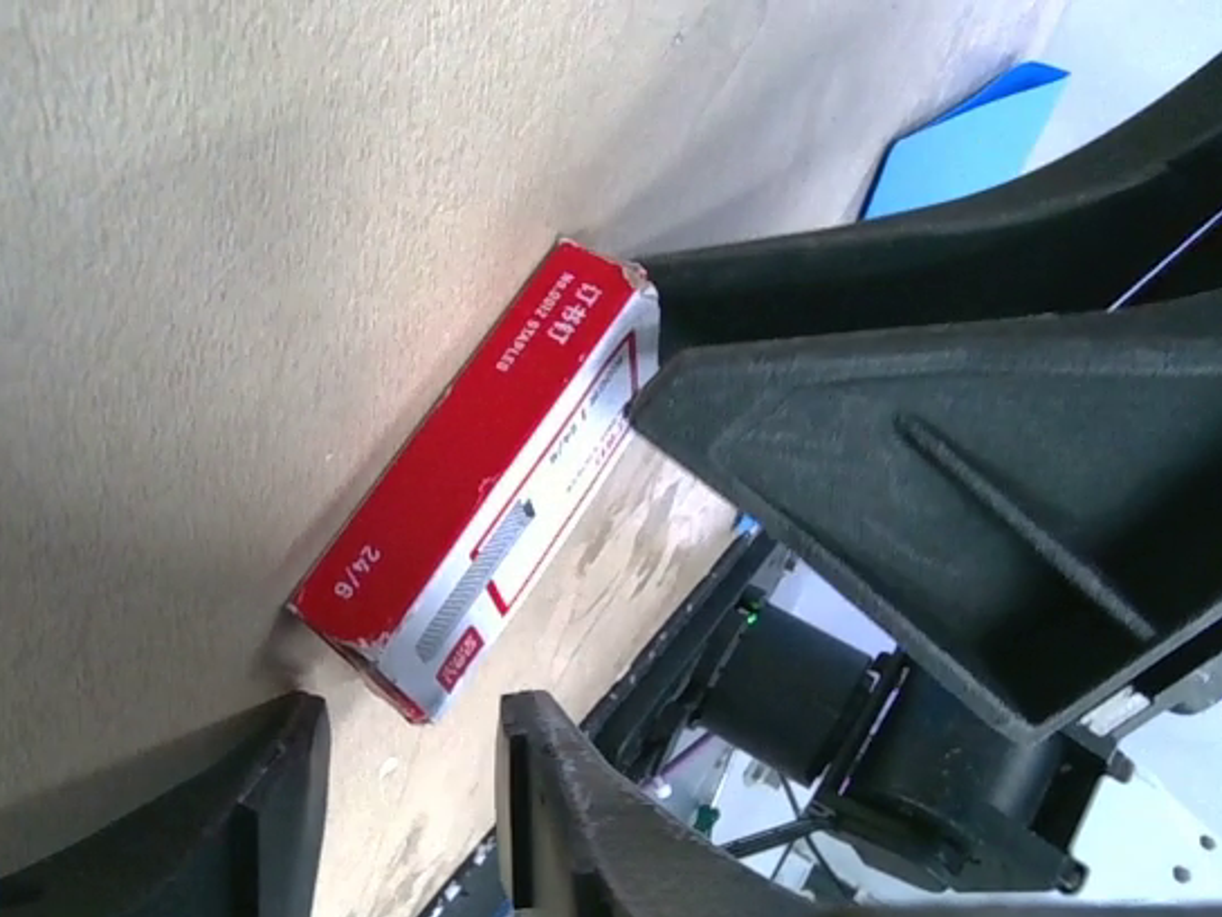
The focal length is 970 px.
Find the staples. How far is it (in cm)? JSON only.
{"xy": [479, 524], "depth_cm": 13.4}
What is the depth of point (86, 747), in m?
0.11
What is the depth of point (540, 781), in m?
0.11
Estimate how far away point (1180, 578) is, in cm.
13.7
